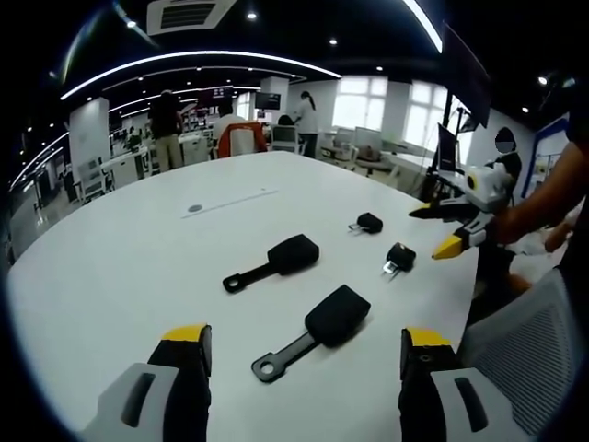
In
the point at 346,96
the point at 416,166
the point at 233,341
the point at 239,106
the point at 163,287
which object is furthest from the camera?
the point at 239,106

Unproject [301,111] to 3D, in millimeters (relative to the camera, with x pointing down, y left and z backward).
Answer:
(-2493, 53, -3253)

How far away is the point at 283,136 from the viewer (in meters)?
2.86

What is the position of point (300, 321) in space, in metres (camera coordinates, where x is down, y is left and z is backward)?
(0.105, 0.005, -0.233)

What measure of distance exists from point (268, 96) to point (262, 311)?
14.883 feet

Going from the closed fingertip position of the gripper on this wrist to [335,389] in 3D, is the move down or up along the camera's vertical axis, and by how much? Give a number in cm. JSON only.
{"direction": "down", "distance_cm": 10.0}

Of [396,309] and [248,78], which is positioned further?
[248,78]

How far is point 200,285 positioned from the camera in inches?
10.29

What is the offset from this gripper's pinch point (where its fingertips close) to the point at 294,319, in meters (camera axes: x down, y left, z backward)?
(0.044, 0.015, -0.120)

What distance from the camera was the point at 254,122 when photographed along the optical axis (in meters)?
2.15

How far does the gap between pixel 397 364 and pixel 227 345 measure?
0.20 metres

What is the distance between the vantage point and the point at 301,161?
97.3cm

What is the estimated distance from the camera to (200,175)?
28.27 inches

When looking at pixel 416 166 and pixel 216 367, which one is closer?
pixel 216 367

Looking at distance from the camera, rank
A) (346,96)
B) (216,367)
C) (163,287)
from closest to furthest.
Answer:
1. (216,367)
2. (163,287)
3. (346,96)

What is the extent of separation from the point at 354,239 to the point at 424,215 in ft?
0.50

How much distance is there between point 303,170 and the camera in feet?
2.66

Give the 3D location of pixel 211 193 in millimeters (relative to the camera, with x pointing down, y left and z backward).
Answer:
(-142, 291, -553)

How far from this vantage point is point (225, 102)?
223.9 centimetres

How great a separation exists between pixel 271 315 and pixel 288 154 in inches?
43.34

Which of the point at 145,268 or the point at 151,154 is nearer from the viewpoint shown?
the point at 145,268

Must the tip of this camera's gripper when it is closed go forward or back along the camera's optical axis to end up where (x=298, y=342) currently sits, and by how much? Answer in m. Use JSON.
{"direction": "forward", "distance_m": 0.089}

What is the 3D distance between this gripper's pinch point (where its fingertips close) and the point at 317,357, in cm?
10.9

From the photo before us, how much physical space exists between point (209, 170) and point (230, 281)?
70.5 centimetres

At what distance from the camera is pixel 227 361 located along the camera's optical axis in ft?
0.58

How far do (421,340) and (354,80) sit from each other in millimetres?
5623

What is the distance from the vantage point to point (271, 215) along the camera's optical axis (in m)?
0.46
